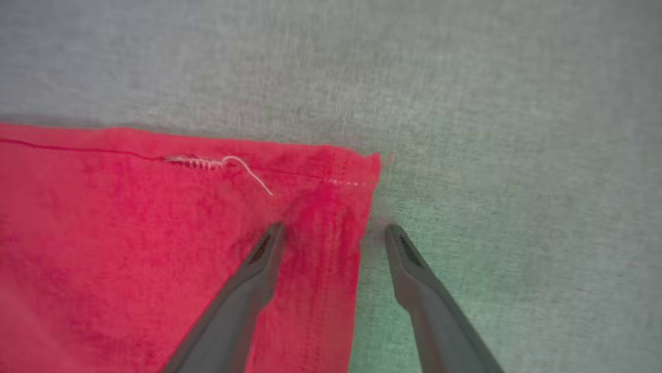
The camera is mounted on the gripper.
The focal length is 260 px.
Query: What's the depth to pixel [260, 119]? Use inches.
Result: 4.1 in.
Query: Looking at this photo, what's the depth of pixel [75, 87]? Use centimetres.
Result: 10.7 cm.
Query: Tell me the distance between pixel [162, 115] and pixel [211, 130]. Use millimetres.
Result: 23 mm.
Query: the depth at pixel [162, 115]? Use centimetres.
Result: 10.6 cm.
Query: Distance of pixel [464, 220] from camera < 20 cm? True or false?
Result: True.
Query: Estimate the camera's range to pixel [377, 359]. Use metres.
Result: 0.108 m.
